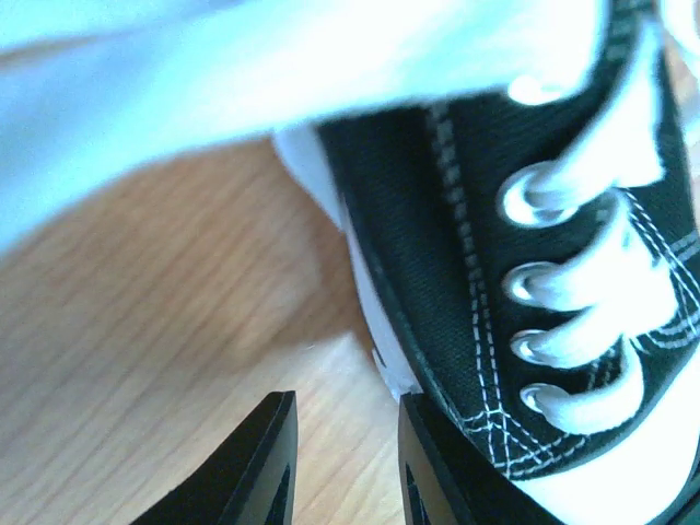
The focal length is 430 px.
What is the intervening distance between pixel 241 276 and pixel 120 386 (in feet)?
0.126

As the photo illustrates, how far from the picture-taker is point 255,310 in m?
0.105

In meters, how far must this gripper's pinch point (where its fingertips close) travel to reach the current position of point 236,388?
0.032

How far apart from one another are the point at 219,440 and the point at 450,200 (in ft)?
0.280

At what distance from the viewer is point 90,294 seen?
0.092 meters

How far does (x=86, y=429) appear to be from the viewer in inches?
3.96

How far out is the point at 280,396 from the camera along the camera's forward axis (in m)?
0.089

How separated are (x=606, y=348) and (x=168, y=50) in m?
0.102

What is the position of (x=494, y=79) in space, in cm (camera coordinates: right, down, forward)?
(2.5, -3.1, 7.2)

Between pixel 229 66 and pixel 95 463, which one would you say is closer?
pixel 229 66

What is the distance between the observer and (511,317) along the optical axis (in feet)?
0.275

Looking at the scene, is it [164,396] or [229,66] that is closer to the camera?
[229,66]

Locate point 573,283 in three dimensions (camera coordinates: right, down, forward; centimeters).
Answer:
(4.2, 0.3, 7.8)

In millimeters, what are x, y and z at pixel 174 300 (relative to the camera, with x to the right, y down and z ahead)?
(-39, 8, 98)

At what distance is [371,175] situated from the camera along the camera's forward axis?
81mm

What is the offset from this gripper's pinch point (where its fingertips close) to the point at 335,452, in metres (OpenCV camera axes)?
(-0.004, 0.021, 0.031)

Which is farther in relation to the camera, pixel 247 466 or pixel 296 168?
pixel 296 168

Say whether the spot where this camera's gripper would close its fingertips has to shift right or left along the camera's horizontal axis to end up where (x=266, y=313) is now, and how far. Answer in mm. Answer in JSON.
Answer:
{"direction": "left", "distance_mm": 20}

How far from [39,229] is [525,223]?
0.311ft

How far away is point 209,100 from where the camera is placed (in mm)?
76

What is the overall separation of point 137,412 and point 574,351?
0.327 ft

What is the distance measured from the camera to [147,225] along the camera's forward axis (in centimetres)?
9.2

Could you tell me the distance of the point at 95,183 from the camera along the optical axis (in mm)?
85

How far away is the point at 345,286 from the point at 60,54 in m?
0.076

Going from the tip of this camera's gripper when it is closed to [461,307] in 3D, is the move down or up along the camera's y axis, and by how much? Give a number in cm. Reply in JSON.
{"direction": "up", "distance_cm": 2.6}
